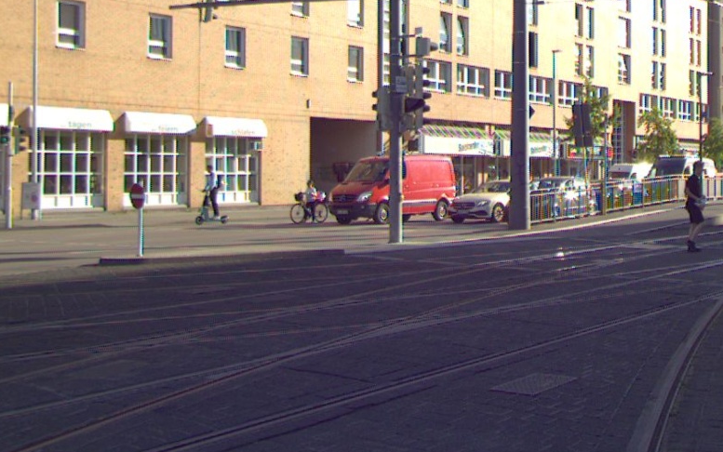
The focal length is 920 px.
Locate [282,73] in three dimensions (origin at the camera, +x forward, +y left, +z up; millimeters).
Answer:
(44089, 3642, 6970)

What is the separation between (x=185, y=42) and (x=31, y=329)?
32.0 m

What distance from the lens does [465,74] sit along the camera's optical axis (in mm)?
57280

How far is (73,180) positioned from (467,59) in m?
25.0

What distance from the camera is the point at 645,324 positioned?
30.0 feet

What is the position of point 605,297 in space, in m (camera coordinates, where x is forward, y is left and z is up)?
(11.19, -3.03, -0.86)

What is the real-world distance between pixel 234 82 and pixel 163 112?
3.92 meters

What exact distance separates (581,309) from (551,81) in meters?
53.8

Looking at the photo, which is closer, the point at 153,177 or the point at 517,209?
the point at 517,209

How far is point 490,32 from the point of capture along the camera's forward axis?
56.4 metres

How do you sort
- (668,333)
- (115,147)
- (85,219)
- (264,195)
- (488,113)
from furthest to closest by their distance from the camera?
(488,113), (264,195), (115,147), (85,219), (668,333)

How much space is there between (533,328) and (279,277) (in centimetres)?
544

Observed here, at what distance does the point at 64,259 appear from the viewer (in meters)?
17.0

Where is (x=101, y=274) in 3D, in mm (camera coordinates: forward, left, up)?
(13922, 3647, -648)

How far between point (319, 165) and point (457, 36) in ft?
41.3

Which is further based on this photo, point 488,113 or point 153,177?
point 488,113

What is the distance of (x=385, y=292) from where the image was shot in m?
11.8

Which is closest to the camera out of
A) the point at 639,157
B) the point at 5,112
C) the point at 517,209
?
the point at 517,209

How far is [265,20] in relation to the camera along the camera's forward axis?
43.2 m

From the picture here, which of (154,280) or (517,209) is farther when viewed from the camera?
(517,209)

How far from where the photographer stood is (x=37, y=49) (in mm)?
35460

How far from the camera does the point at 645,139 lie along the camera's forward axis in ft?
200

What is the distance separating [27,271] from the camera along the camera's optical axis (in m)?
14.7
